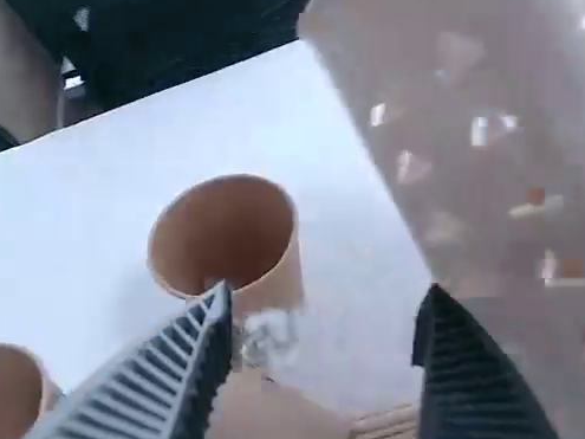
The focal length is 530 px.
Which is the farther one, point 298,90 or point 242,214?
point 298,90

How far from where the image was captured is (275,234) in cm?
28.8

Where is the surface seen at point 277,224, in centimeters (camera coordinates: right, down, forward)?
(-0.8, 0.2, 28.1)

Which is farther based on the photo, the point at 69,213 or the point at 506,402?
the point at 69,213

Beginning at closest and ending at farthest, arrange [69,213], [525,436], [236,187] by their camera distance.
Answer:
[525,436]
[236,187]
[69,213]

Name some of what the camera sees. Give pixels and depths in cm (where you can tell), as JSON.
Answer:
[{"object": "paper cup", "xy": [227, 236], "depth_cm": 30.2}, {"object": "basket", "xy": [498, 96]}]

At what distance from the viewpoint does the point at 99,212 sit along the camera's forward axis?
16.06 inches

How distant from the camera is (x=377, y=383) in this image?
27.9cm

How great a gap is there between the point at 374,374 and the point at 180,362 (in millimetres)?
197

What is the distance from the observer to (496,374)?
0.10 m

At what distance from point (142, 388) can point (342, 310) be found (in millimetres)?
222

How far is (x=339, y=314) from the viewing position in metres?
0.31

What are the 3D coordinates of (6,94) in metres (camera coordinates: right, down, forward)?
(-0.598, -0.262, 1.082)

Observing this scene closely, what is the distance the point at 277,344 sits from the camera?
0.993ft

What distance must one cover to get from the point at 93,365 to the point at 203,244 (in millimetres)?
107

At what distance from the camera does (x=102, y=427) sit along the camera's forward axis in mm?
85

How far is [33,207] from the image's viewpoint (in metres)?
0.43

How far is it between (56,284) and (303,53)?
27.9 centimetres
